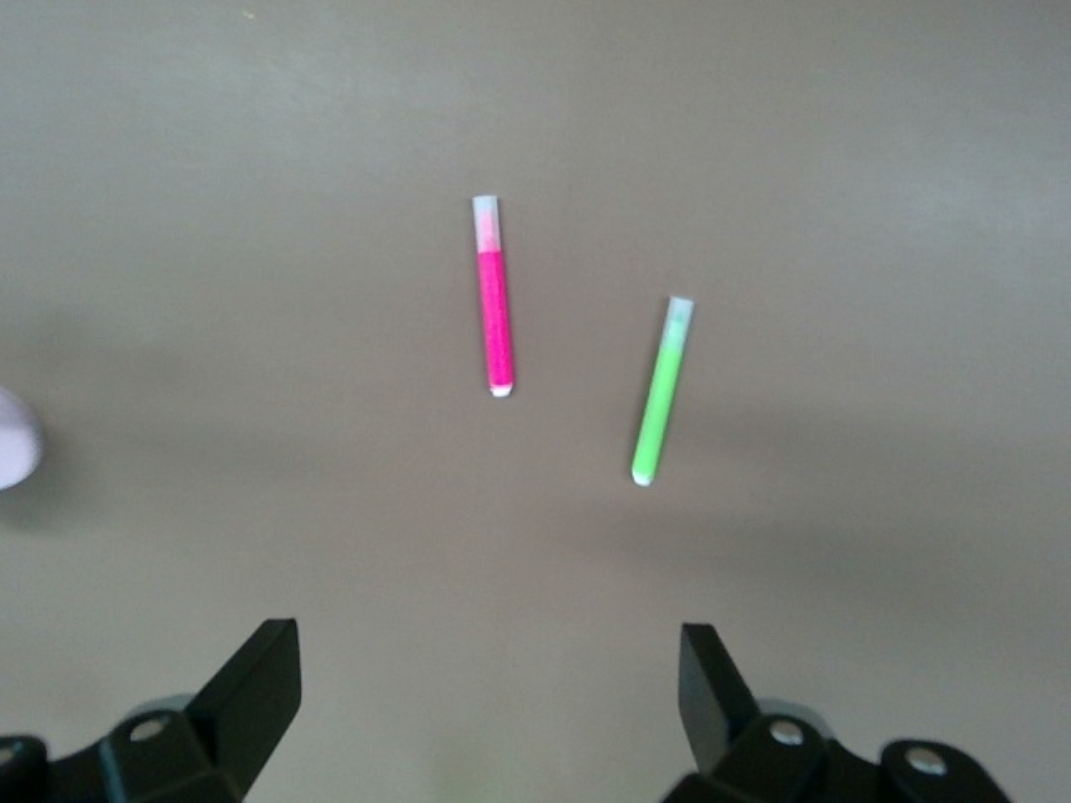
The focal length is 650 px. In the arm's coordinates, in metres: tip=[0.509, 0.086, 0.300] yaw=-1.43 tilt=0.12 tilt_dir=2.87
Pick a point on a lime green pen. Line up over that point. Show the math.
Lime green pen: at (678, 317)
Going straight down, the gripper lands at: (540, 394)
Gap right in the picture ≈ 0.092 m
Gap up in the picture ≈ 0.055 m
Picture right, in the arm's axes = (cos(yaw), sin(yaw)) = (cos(-1.43), sin(-1.43)) = (0.140, -0.990)
Picture up, in the arm's axes = (-sin(yaw), cos(yaw)) = (0.990, 0.140)
Move = gap right * picture right + gap up * picture up = 0.092 * (0.140, -0.990) + 0.055 * (0.990, 0.140) = (0.067, -0.083) m
New position = tip + move = (0.509, 0.086) + (0.067, -0.083) = (0.576, 0.003) m
Distance to move = sqrt(0.067^2 + (-0.083)^2) = 0.107 m
Lined up before moving (within 0.02 m)? 0.107 >= 0.02, so no
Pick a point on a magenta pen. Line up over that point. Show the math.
Magenta pen: at (486, 204)
Going straight down, the gripper lands at: (540, 394)
Gap right in the picture ≈ -0.034 m
Gap up in the picture ≈ 0.127 m
Picture right, in the arm's axes = (cos(yaw), sin(yaw)) = (cos(-1.43), sin(-1.43)) = (0.140, -0.990)
Picture up, in the arm's axes = (-sin(yaw), cos(yaw)) = (0.990, 0.140)
Move = gap right * picture right + gap up * picture up = -0.034 * (0.140, -0.990) + 0.127 * (0.990, 0.140) = (0.121, 0.051) m
New position = tip + move = (0.509, 0.086) + (0.121, 0.051) = (0.630, 0.137) m
Distance to move = sqrt(0.121^2 + 0.051^2) = 0.131 m
Lined up before moving (within 0.02 m)? 0.131 >= 0.02, so no
